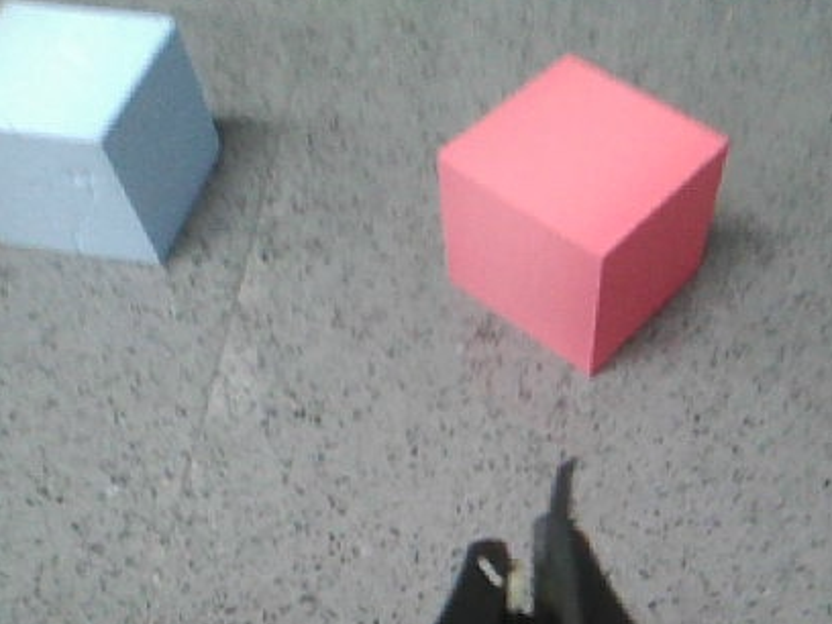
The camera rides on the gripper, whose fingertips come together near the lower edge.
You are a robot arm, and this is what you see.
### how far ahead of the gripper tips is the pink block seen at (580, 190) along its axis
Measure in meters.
0.174m more.

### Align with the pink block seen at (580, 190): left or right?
Right for the pink block seen at (580, 190).

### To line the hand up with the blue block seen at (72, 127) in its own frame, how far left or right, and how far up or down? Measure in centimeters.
It's 13.1cm to the left and 2.6cm up.

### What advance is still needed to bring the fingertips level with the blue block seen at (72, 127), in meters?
Roughly 0.202m ahead of the tips.

